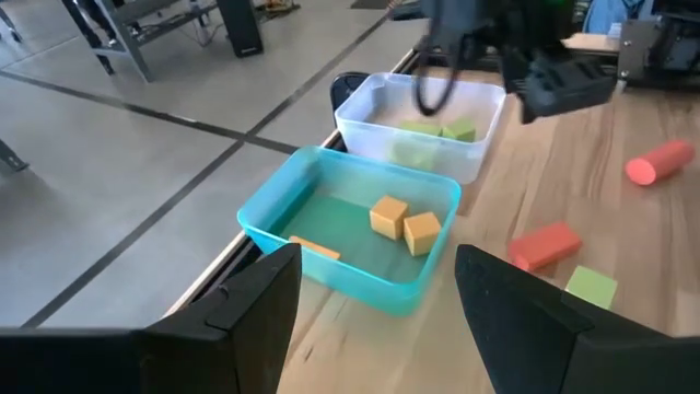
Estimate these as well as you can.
**Would a photo of the teal bin @ (317, 197) taken from the same distance as one of the orange bar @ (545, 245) show it larger?**
Yes

**Should a claim that the teal bin @ (317, 197) takes up less space than the orange bar be corrected?**
Yes

